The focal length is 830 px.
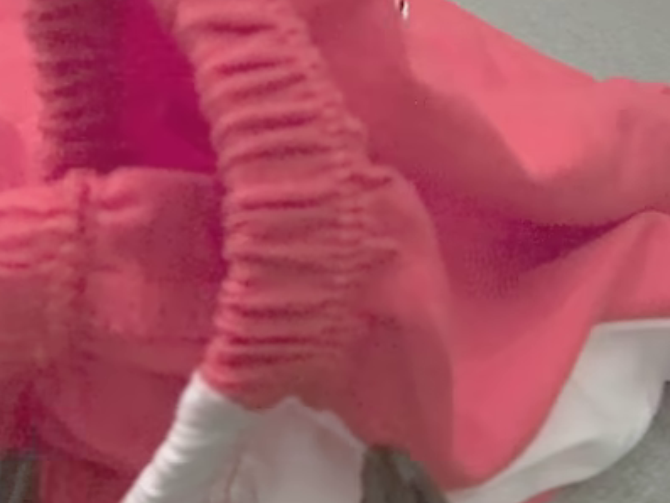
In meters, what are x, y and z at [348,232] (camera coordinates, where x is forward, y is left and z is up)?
(0.090, -0.001, 0.002)

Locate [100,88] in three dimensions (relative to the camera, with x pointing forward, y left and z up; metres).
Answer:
(0.099, 0.028, 0.019)

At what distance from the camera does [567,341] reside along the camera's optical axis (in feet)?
0.481

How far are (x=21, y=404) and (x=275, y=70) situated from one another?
52mm

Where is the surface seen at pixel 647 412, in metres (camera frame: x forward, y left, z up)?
(0.173, -0.062, -0.033)

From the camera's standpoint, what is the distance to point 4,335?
9.3 centimetres

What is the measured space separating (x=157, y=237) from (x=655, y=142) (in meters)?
0.112

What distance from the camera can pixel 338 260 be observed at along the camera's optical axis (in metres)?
0.089

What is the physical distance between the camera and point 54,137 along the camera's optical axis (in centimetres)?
10.0

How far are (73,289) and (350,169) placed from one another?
3.4cm

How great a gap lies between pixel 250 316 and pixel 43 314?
2.6 centimetres

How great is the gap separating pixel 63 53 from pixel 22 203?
0.059 ft

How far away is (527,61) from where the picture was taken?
0.802 ft

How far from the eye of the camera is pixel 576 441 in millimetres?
155

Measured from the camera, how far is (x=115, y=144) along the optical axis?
10.2 cm

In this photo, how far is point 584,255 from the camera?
163 mm

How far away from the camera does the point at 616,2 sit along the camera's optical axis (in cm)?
47.2

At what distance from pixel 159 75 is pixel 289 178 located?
0.083 feet
